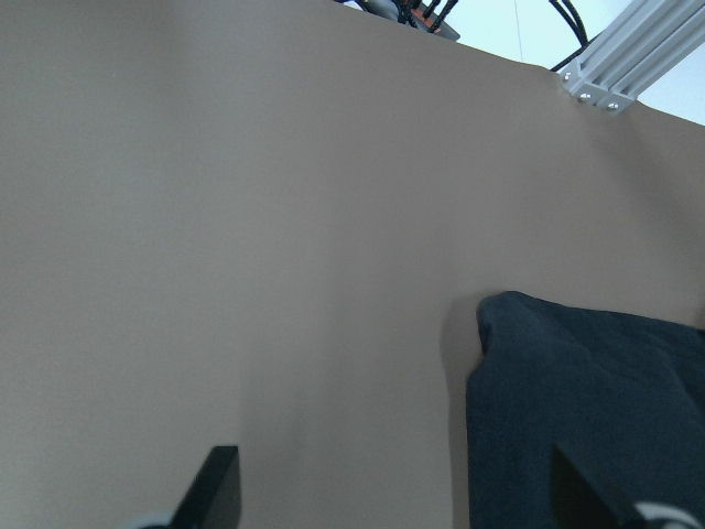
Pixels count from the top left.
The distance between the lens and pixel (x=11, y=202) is 28.4 cm.
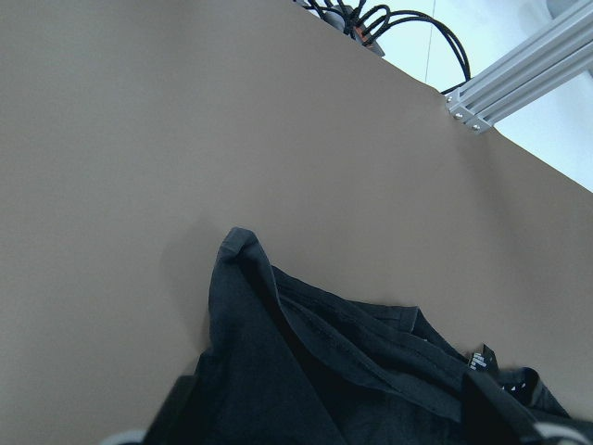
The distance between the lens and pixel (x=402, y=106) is 54.2 cm.
